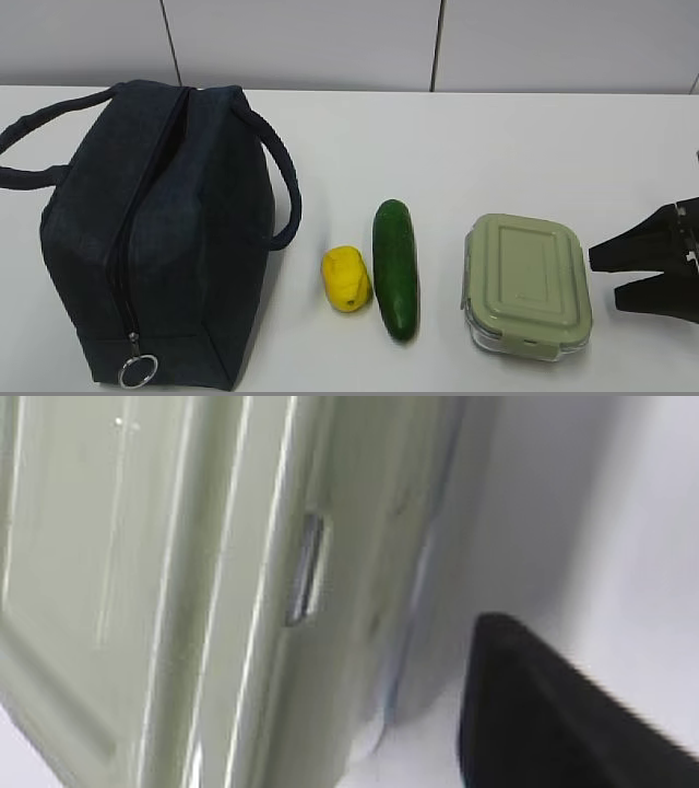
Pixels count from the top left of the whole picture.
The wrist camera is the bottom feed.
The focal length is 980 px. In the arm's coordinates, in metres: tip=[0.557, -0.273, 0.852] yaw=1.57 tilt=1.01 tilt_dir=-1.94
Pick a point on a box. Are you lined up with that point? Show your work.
Box: pixel (183, 433)
Spot straight below the gripper: (583, 597)
Gap right in the picture ~ -0.026 m
Gap up in the picture ~ 0.029 m
Picture right, in the arm's axes = (cos(yaw), sin(yaw)) = (cos(1.57), sin(1.57)) = (0.001, 1.000)
Picture up, in the arm's axes = (-sin(yaw), cos(yaw)) = (-1.000, 0.001)
Move = gap right * picture right + gap up * picture up = -0.026 * (0.001, 1.000) + 0.029 * (-1.000, 0.001) = (-0.029, -0.026) m
New position = tip + move = (0.557, -0.273) + (-0.029, -0.026) = (0.528, -0.299) m
Distance to move = sqrt((-0.029)**2 + (-0.026)**2) = 0.039 m
Lined up (within 0.02 m)? 0.039 >= 0.02, so no
